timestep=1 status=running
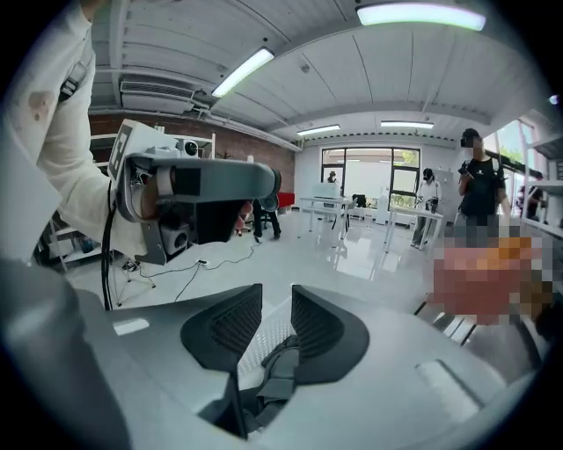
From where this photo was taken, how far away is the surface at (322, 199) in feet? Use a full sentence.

The surface at (322, 199) has a depth from the camera of 6.6 ft.

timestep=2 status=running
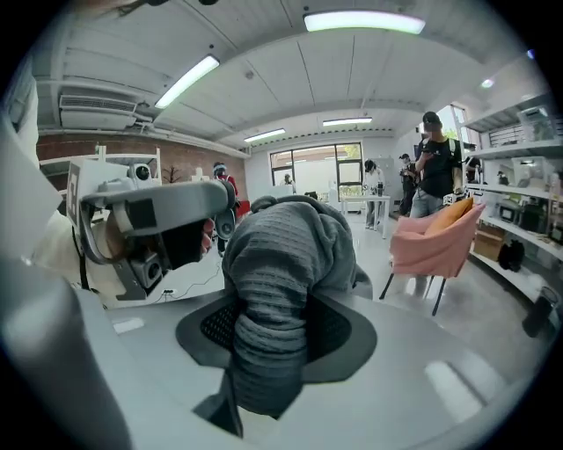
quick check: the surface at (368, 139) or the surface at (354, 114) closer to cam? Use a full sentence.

Comparing the surface at (368, 139) and the surface at (354, 114), the smaller distance from the camera belongs to the surface at (354, 114).

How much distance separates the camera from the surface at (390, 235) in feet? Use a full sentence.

The distance between the camera and the surface at (390, 235) comes out to 7.2 ft.

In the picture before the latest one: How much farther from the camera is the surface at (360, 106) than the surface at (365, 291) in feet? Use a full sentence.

Subtracting the depth of the surface at (365, 291) from that of the surface at (360, 106) gives 3.1 ft.

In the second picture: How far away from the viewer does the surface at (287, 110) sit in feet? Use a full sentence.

From where the picture was taken, the surface at (287, 110) is about 8.6 ft away.

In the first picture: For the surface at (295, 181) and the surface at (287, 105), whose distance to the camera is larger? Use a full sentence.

Of the surface at (295, 181) and the surface at (287, 105), the more distant from the viewpoint is the surface at (295, 181).

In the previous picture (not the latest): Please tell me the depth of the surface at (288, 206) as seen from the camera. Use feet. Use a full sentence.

The surface at (288, 206) is at a depth of 16.6 ft.

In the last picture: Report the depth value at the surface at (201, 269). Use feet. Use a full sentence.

The range from the camera to the surface at (201, 269) is 5.5 ft.

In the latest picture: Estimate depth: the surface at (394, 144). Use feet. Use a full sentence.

Relative to the camera, the surface at (394, 144) sits at a depth of 11.1 ft.

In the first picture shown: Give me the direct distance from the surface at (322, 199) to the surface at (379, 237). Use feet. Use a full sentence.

A string stretched from the surface at (322, 199) to the surface at (379, 237) would measure 5.7 ft.

